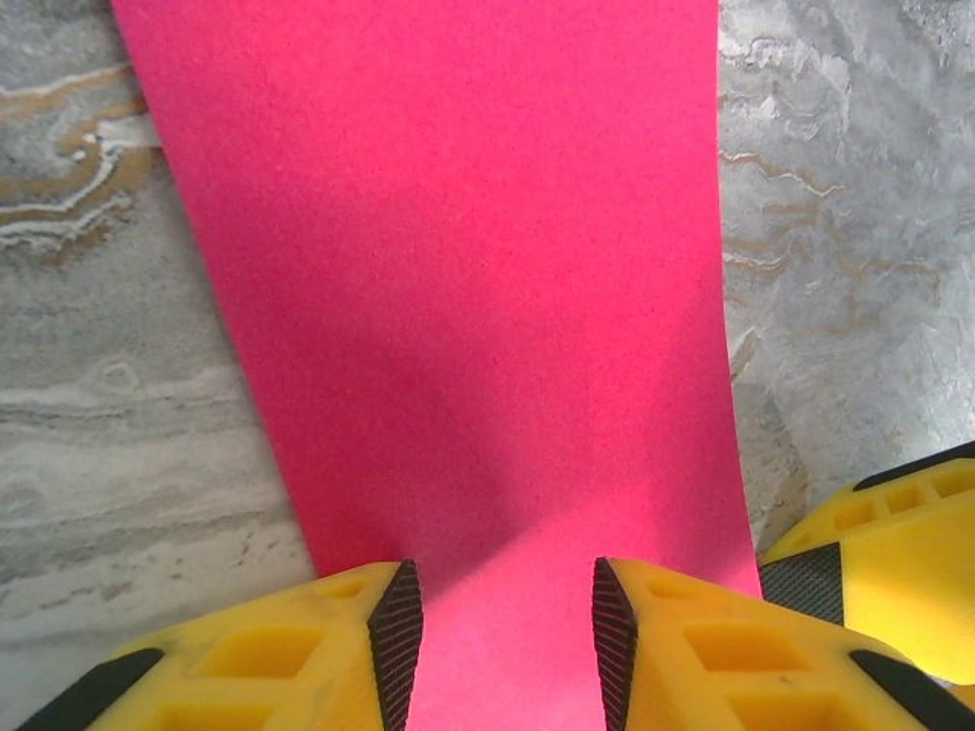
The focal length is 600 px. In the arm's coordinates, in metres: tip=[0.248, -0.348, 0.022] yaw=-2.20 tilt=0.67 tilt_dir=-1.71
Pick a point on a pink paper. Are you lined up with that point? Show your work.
Pink paper: at (451, 201)
Spot straight below the gripper: (472, 568)
Gap right in the picture ≈ -0.004 m
Gap up in the picture ≈ 0.059 m
Picture right, in the arm's axes = (cos(yaw), sin(yaw)) = (cos(-2.20), sin(-2.20)) = (-0.589, -0.808)
Picture up, in the arm's axes = (-sin(yaw), cos(yaw)) = (0.808, -0.589)
Move = gap right * picture right + gap up * picture up = -0.004 * (-0.589, -0.808) + 0.059 * (0.808, -0.589) = (0.050, -0.032) m
Goal = tip + move = (0.248, -0.348) + (0.050, -0.032) = (0.298, -0.380) m
Distance to move = sqrt(0.050^2 + (-0.032)^2) = 0.059 m
Lined up (within 0.02 m)? 0.059 >= 0.02, so no
